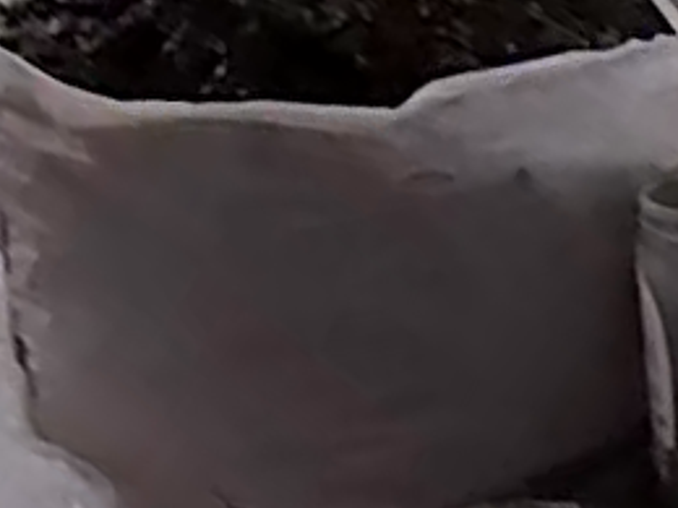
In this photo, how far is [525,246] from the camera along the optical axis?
1.016 m

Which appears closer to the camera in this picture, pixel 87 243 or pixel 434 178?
pixel 434 178

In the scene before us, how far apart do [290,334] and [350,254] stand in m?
0.091

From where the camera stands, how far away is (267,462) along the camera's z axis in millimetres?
1146

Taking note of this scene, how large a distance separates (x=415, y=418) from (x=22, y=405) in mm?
348

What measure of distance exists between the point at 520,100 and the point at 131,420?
439 mm

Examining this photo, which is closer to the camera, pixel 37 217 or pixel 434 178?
pixel 434 178

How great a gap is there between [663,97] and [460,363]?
23.4cm

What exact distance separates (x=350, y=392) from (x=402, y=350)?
0.185 feet

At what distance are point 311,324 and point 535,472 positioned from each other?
0.199 metres

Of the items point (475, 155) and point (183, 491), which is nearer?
point (475, 155)

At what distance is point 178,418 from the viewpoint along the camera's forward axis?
3.871 feet

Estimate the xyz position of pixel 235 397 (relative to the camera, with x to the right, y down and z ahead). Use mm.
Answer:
(-78, 109, 1148)

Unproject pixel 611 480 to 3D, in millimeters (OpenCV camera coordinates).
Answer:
(193, 160, 1048)

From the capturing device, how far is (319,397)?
3.653ft

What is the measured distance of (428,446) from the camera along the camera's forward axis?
1095 millimetres

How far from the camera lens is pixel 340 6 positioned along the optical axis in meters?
1.048

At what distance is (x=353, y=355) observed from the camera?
1.086 m

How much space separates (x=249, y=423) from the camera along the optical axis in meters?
1.146

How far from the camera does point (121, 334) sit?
47.13 inches

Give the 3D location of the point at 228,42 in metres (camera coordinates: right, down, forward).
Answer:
(-0.076, -0.145, 1.063)
